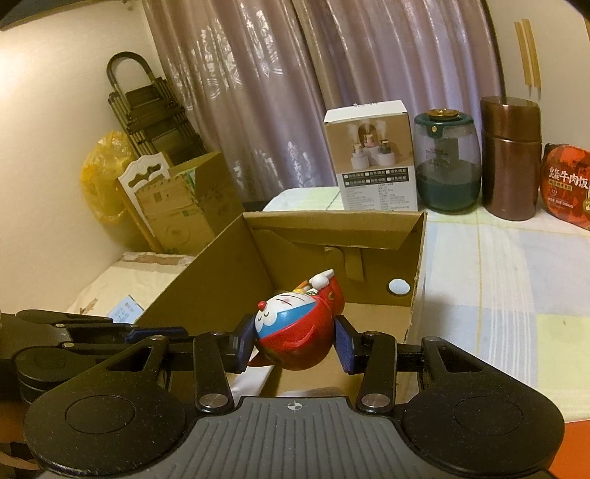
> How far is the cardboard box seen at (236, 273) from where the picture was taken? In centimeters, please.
32.1 cm
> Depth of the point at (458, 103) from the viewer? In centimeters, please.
92.7 cm
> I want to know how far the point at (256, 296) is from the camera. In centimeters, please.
35.4 cm
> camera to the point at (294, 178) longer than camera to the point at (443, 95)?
Yes
